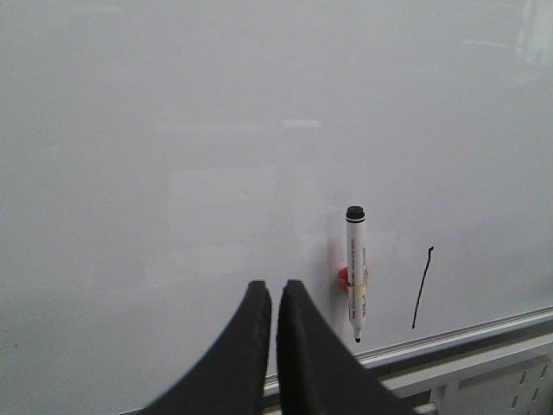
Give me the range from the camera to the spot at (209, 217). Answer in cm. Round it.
About 32 centimetres from the camera.

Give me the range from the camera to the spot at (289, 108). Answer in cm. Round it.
About 31 centimetres from the camera.

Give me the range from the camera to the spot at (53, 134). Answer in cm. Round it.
About 26 centimetres from the camera.

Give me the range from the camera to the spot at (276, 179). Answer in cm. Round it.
About 32 centimetres from the camera.

